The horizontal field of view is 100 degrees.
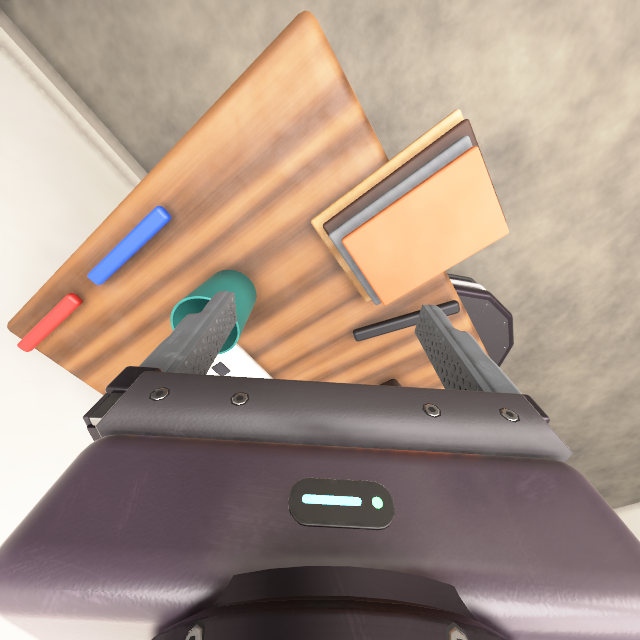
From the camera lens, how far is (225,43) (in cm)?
84.0

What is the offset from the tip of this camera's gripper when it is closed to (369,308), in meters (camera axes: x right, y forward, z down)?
(0.061, 0.189, -0.011)

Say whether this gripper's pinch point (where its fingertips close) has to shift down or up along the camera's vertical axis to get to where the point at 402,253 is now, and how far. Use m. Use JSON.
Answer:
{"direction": "up", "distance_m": 0.063}

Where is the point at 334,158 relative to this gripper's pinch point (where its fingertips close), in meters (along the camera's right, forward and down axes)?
(0.010, 0.109, -0.160)

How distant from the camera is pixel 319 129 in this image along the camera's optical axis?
261 mm

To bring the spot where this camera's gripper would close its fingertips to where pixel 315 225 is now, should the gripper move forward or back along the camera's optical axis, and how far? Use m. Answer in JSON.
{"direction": "forward", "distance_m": 0.130}

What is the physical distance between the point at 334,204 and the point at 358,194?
26 mm

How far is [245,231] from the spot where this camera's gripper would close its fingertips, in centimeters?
19.7

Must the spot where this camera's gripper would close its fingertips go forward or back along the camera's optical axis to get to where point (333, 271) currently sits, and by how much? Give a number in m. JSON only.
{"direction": "forward", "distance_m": 0.166}

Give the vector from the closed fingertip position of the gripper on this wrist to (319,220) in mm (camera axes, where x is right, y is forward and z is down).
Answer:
(-5, 127, -104)

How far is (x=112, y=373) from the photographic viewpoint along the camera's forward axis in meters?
0.417

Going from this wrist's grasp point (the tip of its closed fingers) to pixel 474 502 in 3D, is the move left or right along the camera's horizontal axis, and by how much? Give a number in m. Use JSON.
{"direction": "right", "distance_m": 0.025}

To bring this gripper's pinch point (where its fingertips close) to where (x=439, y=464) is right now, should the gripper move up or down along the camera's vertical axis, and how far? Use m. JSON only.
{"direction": "down", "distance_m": 0.035}

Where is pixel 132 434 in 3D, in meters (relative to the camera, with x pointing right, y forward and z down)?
(-0.043, 0.061, 0.026)

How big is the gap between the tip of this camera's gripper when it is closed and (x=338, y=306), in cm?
19.1

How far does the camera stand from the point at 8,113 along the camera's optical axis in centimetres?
69.6

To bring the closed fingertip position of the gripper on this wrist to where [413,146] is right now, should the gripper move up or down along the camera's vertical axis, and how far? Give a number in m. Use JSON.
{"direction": "up", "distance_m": 0.162}

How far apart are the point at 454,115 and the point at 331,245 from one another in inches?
6.35

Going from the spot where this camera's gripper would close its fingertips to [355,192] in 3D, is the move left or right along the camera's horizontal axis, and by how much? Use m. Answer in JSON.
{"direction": "right", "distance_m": 0.032}
